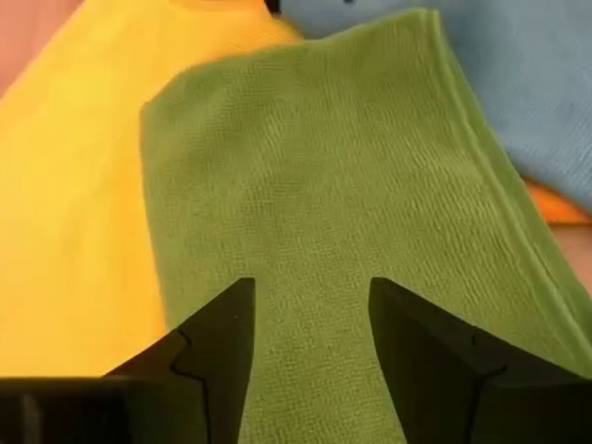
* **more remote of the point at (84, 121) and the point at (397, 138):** The point at (84, 121).
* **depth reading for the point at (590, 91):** 17.0 cm.
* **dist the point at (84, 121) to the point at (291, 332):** 17.4 cm.
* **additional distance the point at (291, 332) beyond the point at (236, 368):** 7.6 cm.
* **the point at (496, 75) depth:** 17.5 cm.
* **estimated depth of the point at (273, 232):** 16.9 cm.
